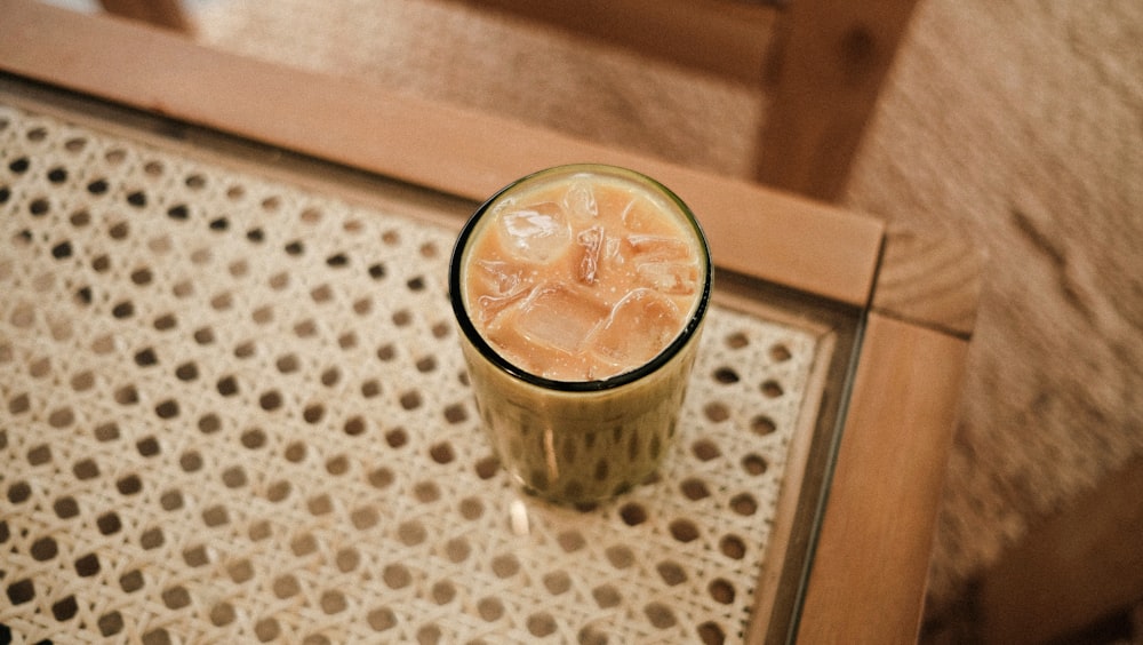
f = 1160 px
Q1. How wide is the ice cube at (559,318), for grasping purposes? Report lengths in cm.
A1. 3.0

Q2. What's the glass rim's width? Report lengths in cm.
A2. 8.4

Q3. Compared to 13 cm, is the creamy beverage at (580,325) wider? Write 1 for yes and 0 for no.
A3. 0

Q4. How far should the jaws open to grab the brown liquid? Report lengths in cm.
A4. 7.9

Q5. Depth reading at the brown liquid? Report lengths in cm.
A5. 39.0

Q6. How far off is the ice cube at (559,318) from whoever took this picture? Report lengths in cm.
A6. 38.1

